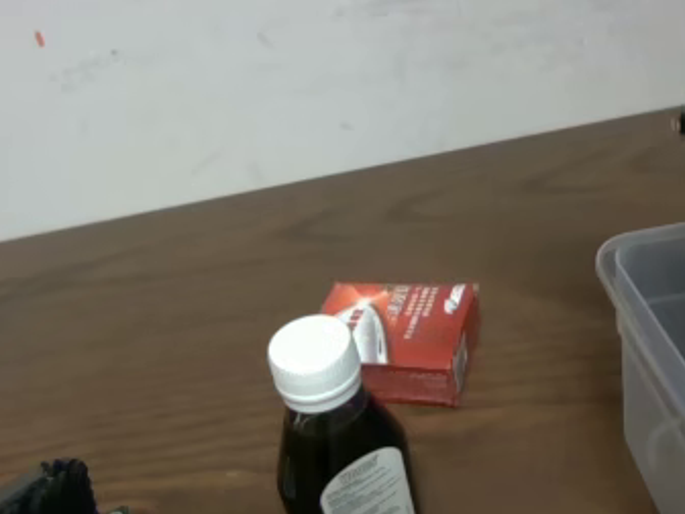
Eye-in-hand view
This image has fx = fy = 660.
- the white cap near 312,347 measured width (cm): 2.9
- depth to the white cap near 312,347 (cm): 22.1
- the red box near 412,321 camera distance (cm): 35.0
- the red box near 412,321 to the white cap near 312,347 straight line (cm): 13.4
